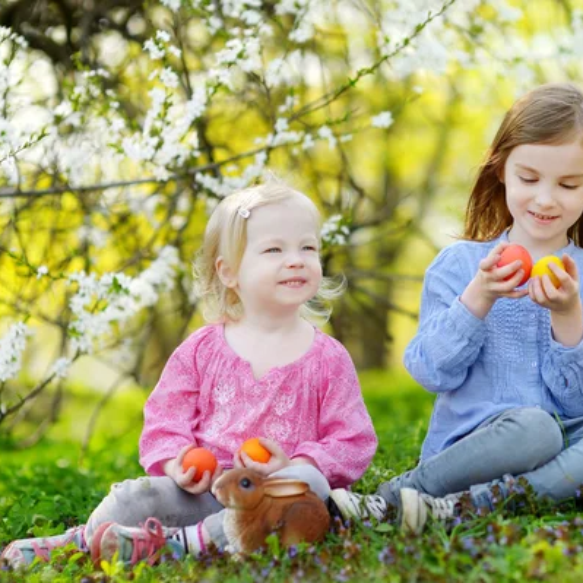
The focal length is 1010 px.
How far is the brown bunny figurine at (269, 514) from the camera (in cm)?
273.8
